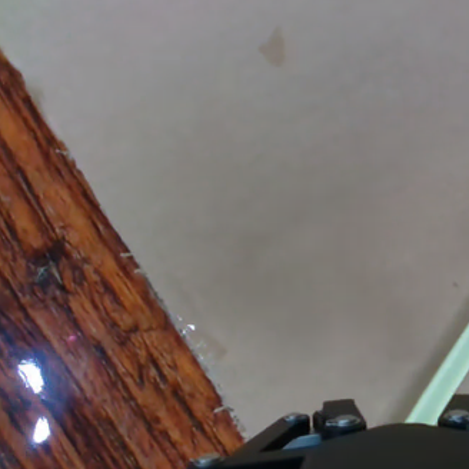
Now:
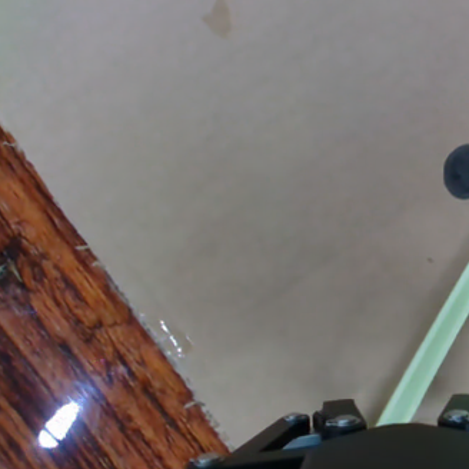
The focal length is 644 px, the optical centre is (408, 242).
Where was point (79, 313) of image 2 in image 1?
[116, 317]
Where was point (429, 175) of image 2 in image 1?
[460, 206]
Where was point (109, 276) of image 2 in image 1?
[149, 283]
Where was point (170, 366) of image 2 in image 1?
[202, 372]
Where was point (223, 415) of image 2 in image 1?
[250, 421]
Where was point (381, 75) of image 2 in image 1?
[421, 111]
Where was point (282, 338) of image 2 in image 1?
[311, 350]
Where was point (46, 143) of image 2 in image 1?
[98, 153]
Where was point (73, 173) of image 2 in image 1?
[122, 183]
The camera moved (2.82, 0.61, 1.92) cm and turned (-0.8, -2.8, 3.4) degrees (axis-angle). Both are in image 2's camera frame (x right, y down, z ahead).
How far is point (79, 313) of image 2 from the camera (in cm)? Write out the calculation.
Match in image 1: (116, 317)
Lens distortion: small
Corrected for the turn = (116, 317) rotated by (0.8, 2.8, -3.4) degrees = (158, 322)
Disparity in x = 158 - 79 = 79 px
Pixels from centre = 158 - 408 = -250 px
Depth = (focal length × move right - pixels from centre × move ahead) / disparity = (644 × 2.82 - (-250) × 1.92) / 79 = (1816.08 - (-480)) / 79 = 2296.08 / 79 = 29.1 cm
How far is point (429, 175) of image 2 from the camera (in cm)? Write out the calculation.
Match in image 1: (460, 206)
Lens distortion: small
Corrected for the turn = (460, 206) rotated by (0.8, 2.8, -3.4) degrees = (489, 193)
Disparity in x = 489 - 429 = 60 px
Pixels from centre = 489 - 408 = 81 px
Depth = (focal length × move right - pixels from centre × move ahead) / disparity = (644 × 2.82 - 81 × 1.92) / 60 = (1816.08 - 155.52) / 60 = 1660.56 / 60 = 27.7 cm
